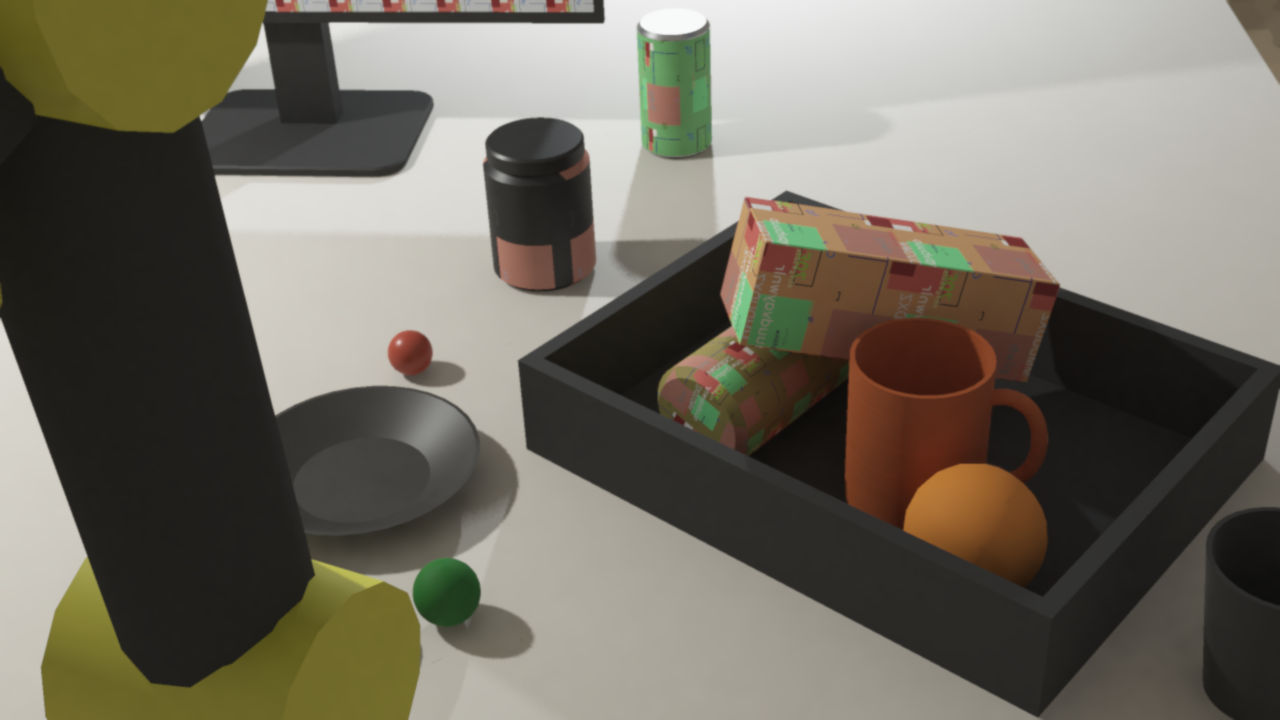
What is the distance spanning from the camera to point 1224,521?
2.897ft

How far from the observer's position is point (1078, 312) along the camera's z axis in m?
1.115

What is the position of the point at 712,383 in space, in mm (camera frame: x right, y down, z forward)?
(47, 15, 1048)

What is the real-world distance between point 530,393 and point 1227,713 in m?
0.478

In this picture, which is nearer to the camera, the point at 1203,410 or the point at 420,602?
the point at 420,602

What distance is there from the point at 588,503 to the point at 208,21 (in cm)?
62.1

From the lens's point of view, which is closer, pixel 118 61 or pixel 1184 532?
pixel 118 61

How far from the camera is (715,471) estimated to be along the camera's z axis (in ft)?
3.259

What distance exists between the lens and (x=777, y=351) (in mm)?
1079

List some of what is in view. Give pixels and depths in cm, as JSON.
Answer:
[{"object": "ball", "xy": [410, 352], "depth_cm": 118.3}, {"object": "mug", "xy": [920, 425], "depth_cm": 97.6}]

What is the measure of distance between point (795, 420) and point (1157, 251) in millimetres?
381

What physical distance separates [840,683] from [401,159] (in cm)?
74.4

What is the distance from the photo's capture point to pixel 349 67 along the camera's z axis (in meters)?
1.681

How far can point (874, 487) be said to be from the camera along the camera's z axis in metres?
1.018

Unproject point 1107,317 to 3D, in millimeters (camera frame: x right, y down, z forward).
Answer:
(319, -29, 1101)

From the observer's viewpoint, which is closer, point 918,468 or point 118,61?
point 118,61

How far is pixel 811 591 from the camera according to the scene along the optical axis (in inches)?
38.73

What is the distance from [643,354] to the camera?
1172 mm
